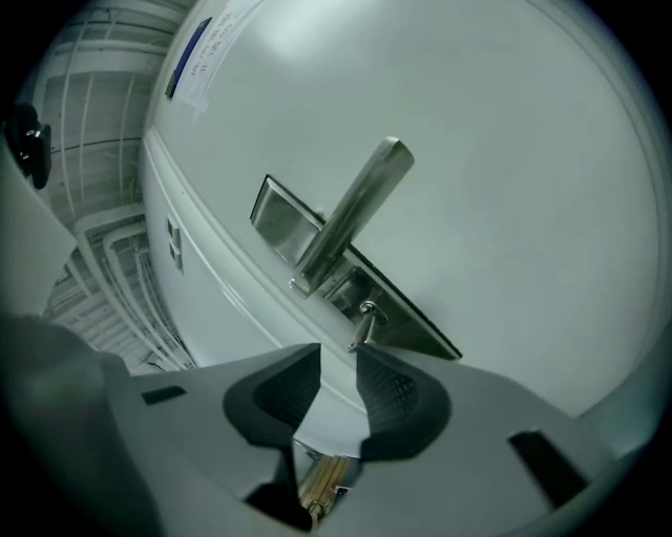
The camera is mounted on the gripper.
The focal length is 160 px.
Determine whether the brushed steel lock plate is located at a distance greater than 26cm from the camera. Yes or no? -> No
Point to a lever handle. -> (357, 205)
